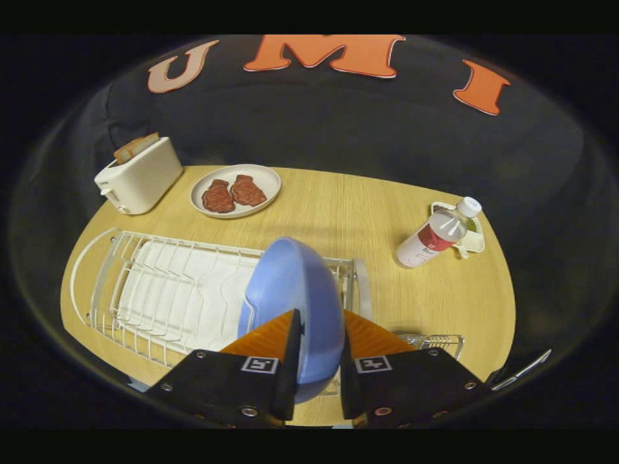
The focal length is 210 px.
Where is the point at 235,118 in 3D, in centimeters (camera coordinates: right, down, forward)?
(-17.7, -31.4, 41.4)

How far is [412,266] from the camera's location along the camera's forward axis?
1.079 feet

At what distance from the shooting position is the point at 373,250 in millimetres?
362

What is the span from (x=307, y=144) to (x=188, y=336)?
1.676 feet

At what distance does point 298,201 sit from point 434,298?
336mm

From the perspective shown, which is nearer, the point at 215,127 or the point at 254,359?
the point at 254,359

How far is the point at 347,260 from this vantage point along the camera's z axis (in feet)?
0.88

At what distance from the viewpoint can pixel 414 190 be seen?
46.5cm

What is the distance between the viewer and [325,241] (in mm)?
367

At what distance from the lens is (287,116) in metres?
0.41

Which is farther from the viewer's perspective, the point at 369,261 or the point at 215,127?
the point at 215,127

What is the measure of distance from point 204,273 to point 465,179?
68.9 cm

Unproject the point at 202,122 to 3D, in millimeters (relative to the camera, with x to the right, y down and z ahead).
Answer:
(-276, -326, 423)

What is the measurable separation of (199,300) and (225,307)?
0.04m

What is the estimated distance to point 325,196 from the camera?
42.5 cm

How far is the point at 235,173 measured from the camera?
0.43m

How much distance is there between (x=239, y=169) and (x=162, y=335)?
41.0cm

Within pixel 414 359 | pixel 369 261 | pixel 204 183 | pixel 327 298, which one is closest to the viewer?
pixel 414 359

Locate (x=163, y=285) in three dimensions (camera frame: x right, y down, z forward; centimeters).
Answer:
(-24.8, 10.0, 28.4)

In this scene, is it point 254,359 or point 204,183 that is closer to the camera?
point 254,359

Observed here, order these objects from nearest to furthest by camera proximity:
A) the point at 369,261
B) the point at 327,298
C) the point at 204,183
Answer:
the point at 327,298, the point at 369,261, the point at 204,183

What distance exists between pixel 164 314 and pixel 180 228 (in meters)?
0.19

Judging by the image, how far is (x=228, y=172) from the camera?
436 millimetres
